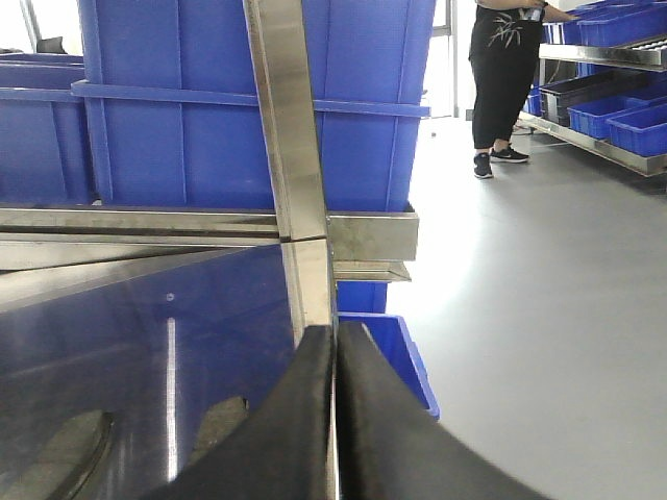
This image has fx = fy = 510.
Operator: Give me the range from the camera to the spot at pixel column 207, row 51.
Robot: 66.7 centimeters
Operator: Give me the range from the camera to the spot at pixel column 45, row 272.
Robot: 64.6 centimeters
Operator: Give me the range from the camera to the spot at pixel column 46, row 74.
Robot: 99.6 centimeters
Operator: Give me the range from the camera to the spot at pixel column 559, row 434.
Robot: 145.9 centimeters
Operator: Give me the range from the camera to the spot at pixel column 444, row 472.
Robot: 6.3 centimeters
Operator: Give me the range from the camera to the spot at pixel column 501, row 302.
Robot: 212.3 centimeters
